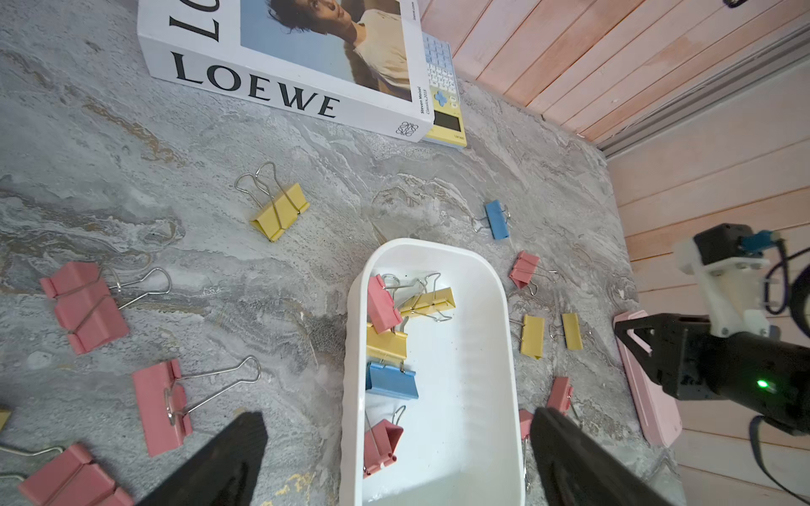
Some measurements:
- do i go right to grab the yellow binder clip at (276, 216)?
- no
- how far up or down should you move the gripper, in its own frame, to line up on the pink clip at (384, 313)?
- down 7.4 cm
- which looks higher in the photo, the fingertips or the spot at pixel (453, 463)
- the fingertips
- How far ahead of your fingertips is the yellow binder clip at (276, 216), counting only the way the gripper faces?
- 17.1 cm
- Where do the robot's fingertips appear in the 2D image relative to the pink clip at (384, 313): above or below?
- below
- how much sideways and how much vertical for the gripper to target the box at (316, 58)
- left 7.7 cm; up 12.6 cm
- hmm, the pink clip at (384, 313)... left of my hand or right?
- left
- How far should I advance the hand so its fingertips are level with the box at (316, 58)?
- 26.1 cm
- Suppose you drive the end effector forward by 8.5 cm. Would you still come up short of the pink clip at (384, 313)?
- yes
